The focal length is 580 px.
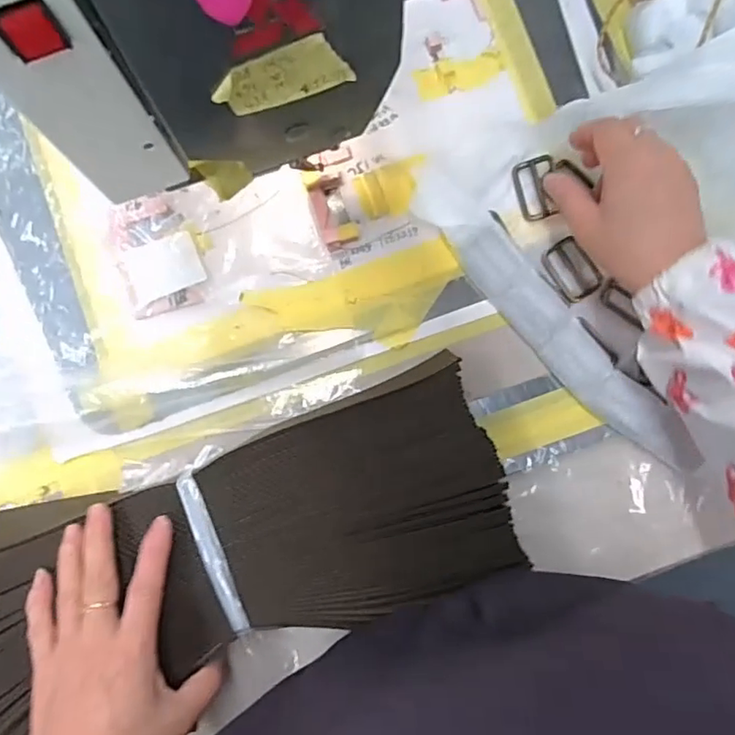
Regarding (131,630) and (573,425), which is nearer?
(131,630)

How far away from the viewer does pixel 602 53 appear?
43.5 centimetres

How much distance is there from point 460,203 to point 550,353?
4.74 inches

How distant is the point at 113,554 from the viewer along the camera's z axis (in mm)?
343

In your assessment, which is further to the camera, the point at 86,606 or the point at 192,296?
the point at 192,296

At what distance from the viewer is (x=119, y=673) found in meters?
0.305

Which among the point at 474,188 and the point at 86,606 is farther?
the point at 474,188

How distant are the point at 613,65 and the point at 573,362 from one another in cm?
21.8

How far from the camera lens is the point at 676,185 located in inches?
12.88

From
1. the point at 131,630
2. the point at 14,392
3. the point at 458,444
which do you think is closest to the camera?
the point at 131,630

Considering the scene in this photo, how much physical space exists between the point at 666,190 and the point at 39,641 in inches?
17.07

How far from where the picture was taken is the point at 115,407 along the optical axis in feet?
1.314

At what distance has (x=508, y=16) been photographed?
449 millimetres

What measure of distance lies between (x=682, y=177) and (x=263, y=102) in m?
0.232

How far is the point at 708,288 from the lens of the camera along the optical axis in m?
0.306

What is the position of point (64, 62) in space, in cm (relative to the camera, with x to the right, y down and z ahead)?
(-10.6, -10.7, 21.5)

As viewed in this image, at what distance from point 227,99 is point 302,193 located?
18.5 centimetres

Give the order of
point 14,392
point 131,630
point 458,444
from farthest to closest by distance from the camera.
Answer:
point 14,392 > point 458,444 > point 131,630

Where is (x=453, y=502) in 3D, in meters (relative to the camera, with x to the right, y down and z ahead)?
(0.054, 0.086, 0.364)

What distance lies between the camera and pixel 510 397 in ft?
1.324

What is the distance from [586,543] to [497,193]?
0.254 m

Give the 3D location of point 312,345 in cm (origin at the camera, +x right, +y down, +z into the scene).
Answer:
(-3.8, -1.5, 41.0)

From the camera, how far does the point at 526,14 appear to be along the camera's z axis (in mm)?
457
